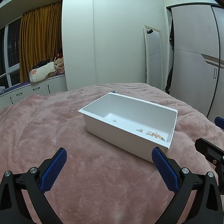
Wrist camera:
**From pixel [52, 152], how far is the pink bed cover at [38, 131]?**
0.13 m

**Depth order question: does pixel [143, 76] come after the pink bed cover at [38, 131] going away from the camera? Return a boolean.**
true

**I'm trying to tell which is farther from the camera, pixel [22, 76] or pixel [184, 130].**
pixel [22, 76]

**Checking: how far is pixel [52, 152] from my camera right now?**
0.28 m

**Which object has the greater depth, pixel [78, 49] or pixel [140, 64]?**
pixel [140, 64]

